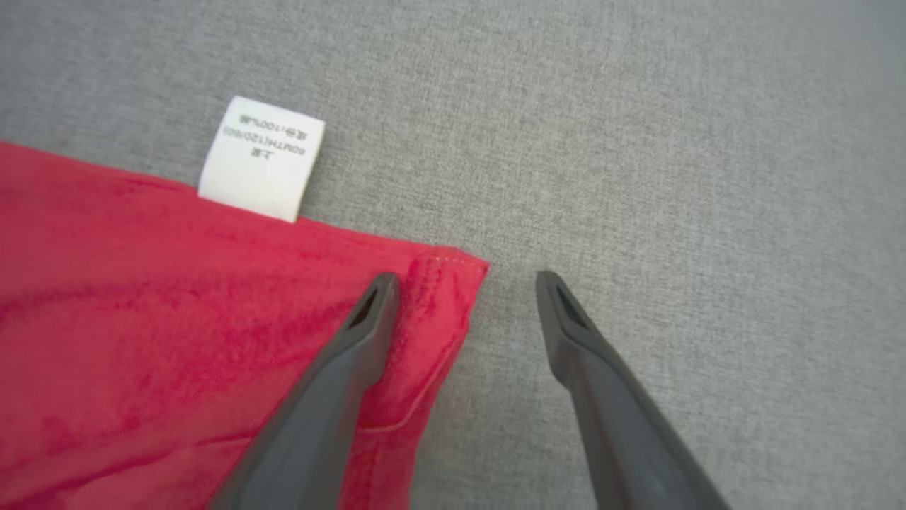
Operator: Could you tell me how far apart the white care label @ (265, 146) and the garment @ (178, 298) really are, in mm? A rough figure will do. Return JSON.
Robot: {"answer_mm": 49}
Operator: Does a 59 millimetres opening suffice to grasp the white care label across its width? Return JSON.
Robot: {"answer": true}
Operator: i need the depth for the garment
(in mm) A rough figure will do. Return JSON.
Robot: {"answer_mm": 86}
